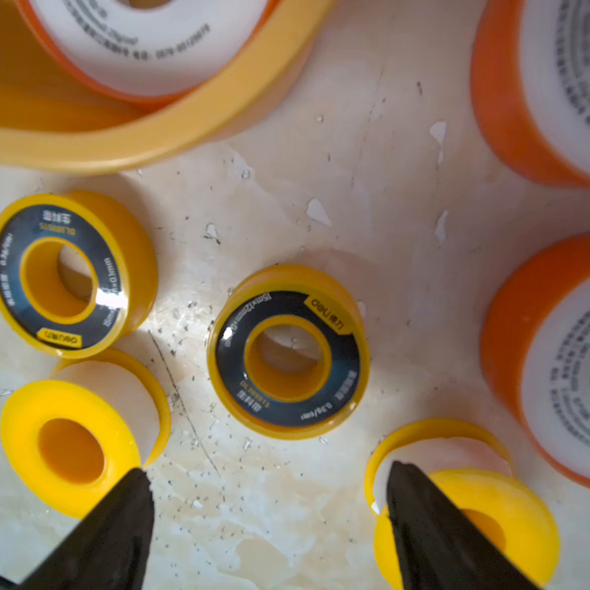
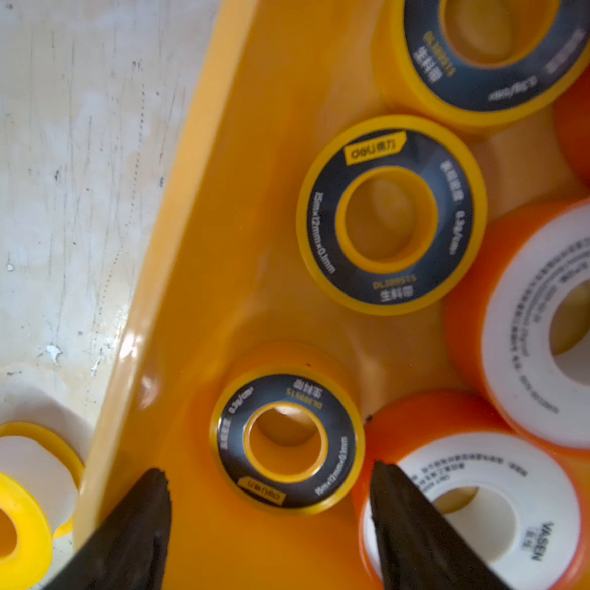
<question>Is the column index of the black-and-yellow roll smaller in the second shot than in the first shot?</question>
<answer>No</answer>
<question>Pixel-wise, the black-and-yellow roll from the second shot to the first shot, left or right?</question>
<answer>Left</answer>
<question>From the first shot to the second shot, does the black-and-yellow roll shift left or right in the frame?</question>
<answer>Right</answer>
